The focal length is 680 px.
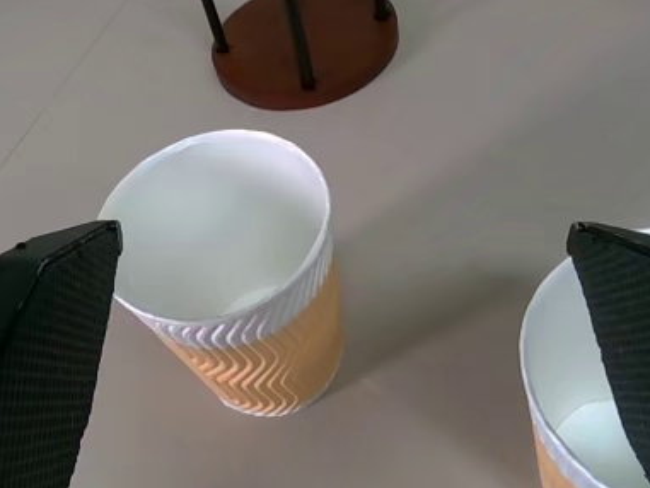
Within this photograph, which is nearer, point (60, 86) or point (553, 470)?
point (553, 470)

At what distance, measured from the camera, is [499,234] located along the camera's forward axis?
278mm

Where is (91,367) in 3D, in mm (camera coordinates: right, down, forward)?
(-32, 17, 90)

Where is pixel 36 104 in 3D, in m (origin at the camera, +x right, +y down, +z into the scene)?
(-0.172, -0.083, 0.384)

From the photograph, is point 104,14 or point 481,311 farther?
point 104,14

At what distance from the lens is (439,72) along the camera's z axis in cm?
33.3

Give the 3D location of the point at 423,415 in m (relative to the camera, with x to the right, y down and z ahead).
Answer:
(0.034, 0.060, 0.245)

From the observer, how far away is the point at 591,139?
0.294m

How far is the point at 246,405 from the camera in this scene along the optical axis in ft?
0.745

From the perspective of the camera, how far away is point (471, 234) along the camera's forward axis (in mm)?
281

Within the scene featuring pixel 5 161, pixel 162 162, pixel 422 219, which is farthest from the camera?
pixel 5 161

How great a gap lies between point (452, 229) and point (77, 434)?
21.7 centimetres

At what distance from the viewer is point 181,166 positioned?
220 mm

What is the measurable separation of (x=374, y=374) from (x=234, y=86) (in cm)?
17.6

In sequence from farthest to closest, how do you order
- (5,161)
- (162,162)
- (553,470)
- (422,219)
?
(5,161) > (422,219) > (162,162) > (553,470)

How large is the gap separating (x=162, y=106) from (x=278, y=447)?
201 mm

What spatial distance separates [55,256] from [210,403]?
7.40 inches

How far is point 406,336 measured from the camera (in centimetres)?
26.2

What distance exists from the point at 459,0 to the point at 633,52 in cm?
9.3

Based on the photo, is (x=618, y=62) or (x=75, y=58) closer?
(x=618, y=62)

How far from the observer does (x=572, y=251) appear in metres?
0.110

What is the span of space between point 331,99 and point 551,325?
0.196 m

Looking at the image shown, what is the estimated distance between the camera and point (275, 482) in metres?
0.238
